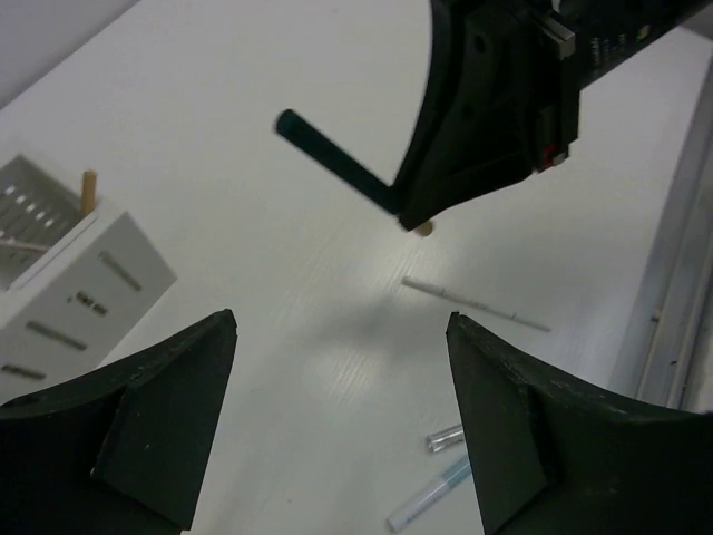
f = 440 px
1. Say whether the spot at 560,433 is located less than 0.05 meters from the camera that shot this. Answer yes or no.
no
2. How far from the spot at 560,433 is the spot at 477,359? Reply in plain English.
About 0.047 meters.
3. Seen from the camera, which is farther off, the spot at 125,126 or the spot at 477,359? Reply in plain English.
That would be the spot at 125,126.
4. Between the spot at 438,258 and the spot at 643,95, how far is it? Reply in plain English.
It's about 0.386 meters.
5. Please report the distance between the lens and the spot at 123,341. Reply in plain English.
Roughly 0.391 meters.
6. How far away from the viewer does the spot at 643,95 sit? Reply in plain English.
Roughly 0.572 meters from the viewpoint.
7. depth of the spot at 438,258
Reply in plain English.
About 0.450 meters from the camera.
